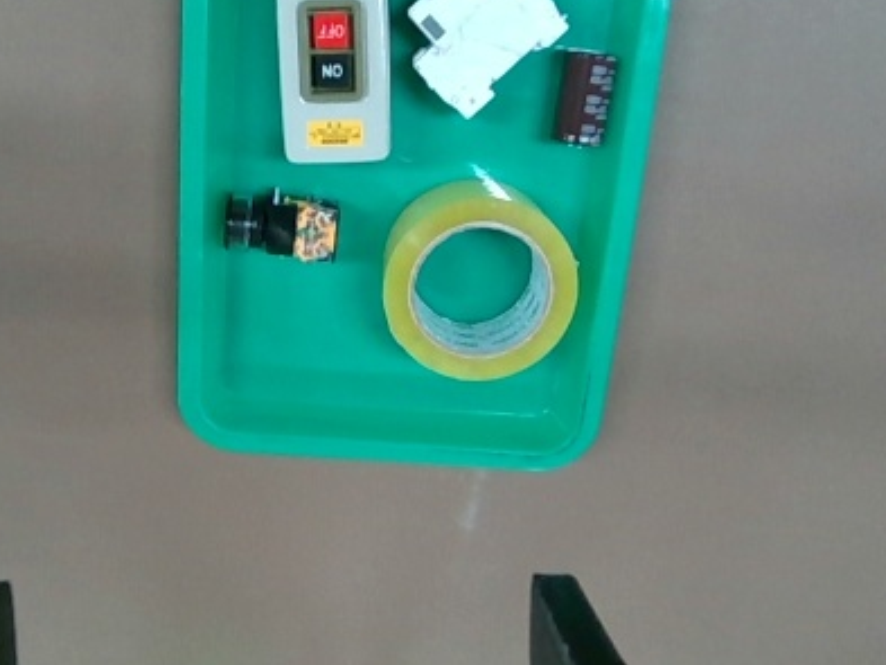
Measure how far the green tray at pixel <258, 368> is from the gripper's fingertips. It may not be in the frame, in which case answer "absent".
0.403 meters

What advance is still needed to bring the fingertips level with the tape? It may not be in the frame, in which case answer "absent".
0.384 meters

